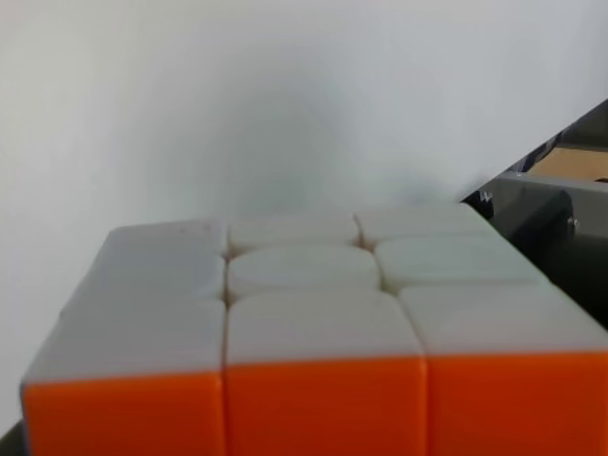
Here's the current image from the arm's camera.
Q: how far away is the cube at (320, 421) from the camera in this shot
[cm] A rough figure will do. Spell it out.
A: seven centimetres
Q: Give me the range from the camera to the surface at (357, 336). [cm] A rough figure will do. Spell it out.
A: eight centimetres
Q: how far is it the cube at (320, 421) to the surface at (440, 384)
[cm] A rough figure will do. Spell it out.
A: one centimetre
Q: Which of the surface at (62, 299) and the surface at (98, 312) is the camera farther from?
A: the surface at (62, 299)
Q: Need depth of the surface at (98, 215) from the camera. [cm] A rough figure will do. Spell it out.
A: thirty-seven centimetres
Q: Can you tell how far the surface at (440, 384) is from the camera (cm)? A rough figure will do. Spell it out.
A: seven centimetres
Q: I need to know if the surface at (20, 32) is closer than 72 centimetres to the camera.
A: yes
